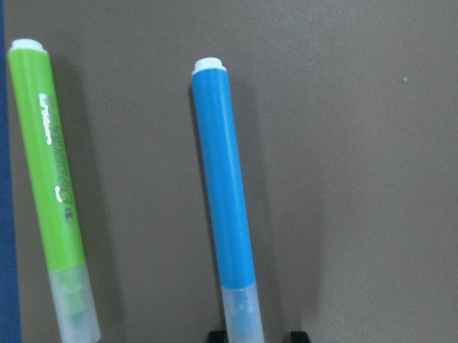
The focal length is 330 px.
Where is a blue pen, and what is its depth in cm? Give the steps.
Position in the image: (210, 78)
Edge pixels: (209, 203), (244, 198)
Span in pixels = √((244 − 209)² + (203 − 198)²) = 35 px
Actual span ≈ 1.5 cm
Depth = focal length × actual span ÷ span in pixels = 330 × 1.5 ÷ 35 = 14.1 cm
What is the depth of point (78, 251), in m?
0.137
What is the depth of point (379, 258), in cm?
15.2
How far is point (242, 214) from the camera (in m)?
0.138
